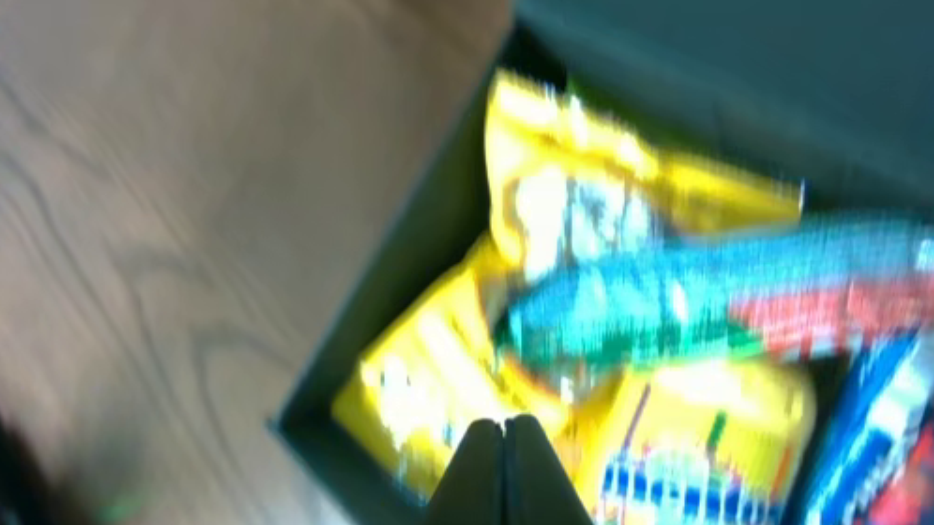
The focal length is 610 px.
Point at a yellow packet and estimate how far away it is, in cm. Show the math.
Pixel: (685, 475)
Endpoints: (580, 470), (796, 470)
Size in pixels = 796 - 580 = 216 px
Physical size ≈ 6.1 cm
Distance from the camera = focal length · physical size / size in pixels = 610 · 6.1 / 216 = 17.2 cm
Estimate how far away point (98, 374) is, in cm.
41.1
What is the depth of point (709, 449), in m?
0.166
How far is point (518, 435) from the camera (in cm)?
8.4
